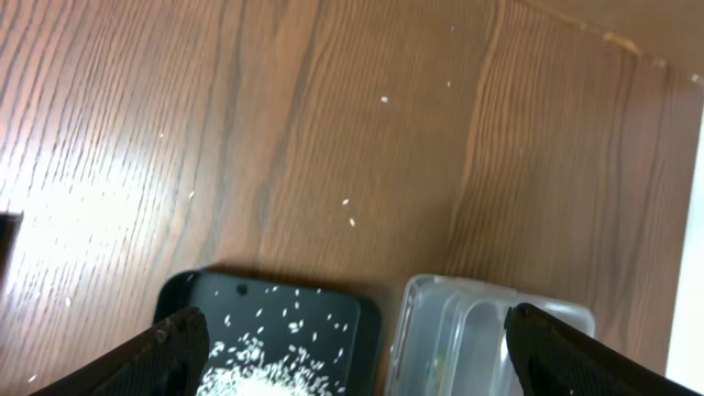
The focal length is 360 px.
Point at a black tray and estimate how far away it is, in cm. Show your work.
Location: (226, 295)
Edges: (155, 313), (377, 350)
Span in the image = sqrt((377 - 155)^2 + (350 - 313)^2) = 225 px
Actual span ≈ 20.7 cm
Distance = focal length * actual span / span in the image = 360 * 20.7 / 225 = 33.1 cm
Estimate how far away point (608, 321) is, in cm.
44.0
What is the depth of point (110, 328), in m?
0.300
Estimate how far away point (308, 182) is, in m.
0.345
